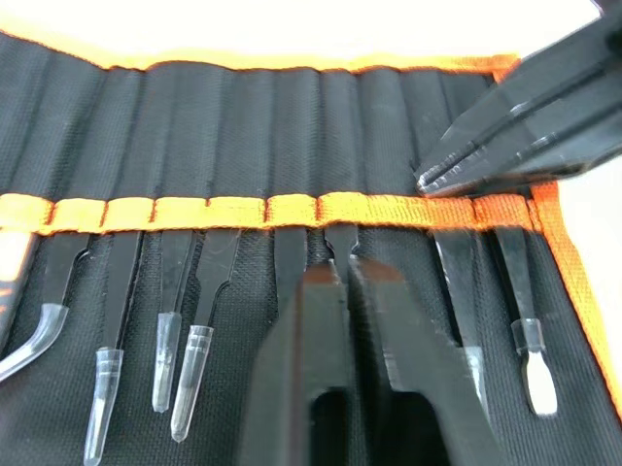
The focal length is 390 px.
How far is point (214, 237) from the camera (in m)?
0.112
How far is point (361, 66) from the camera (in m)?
0.146
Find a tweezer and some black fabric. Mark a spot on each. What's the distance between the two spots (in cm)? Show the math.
Tweezer: pixel (219, 249), depth ≈ 11.1 cm
Black fabric: pixel (195, 130), depth ≈ 12.8 cm
Offset across the image ≈ 4.1 cm
Depth offset = 12.8 − 11.1 = 1.7 cm
Distance = √(offset across the image² + depth offset²) = √(4.1² + 1.7²) = 4.4 cm
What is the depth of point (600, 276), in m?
0.112
